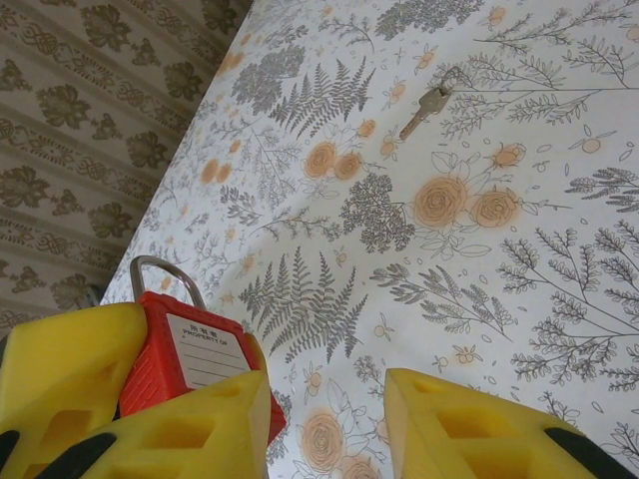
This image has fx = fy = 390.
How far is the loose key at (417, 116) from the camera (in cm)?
30.6
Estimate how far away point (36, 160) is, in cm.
59.8
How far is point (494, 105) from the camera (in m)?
0.284
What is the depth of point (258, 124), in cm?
50.1
